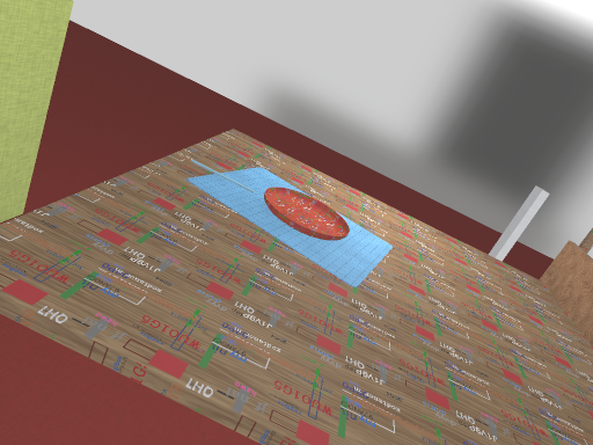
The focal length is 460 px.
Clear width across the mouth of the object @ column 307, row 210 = 21.6 cm
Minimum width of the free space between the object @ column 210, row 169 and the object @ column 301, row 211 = 3.2 cm
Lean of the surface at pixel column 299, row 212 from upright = 90 deg
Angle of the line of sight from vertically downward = 69 deg
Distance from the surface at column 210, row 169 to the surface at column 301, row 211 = 24.3 cm
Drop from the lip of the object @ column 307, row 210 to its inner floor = 2.3 cm
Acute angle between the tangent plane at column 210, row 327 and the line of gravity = 90 deg
